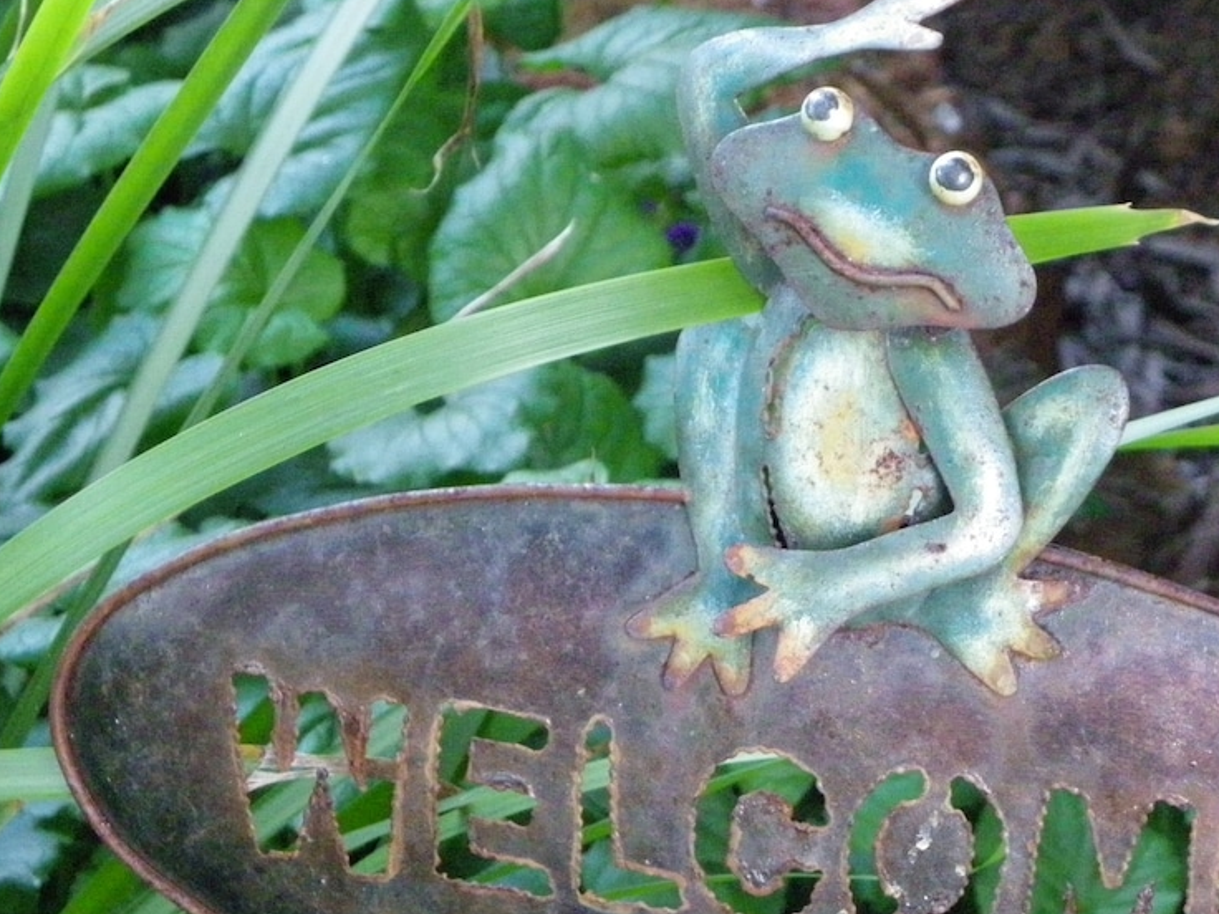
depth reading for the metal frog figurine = 56.2 cm
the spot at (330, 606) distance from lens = 59.7 cm
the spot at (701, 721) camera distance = 58.4 cm
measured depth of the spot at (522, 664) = 59.0 cm
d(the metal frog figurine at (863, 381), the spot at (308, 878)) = 14.8 cm
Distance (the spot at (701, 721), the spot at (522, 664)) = 3.5 cm
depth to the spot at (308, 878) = 61.6 cm
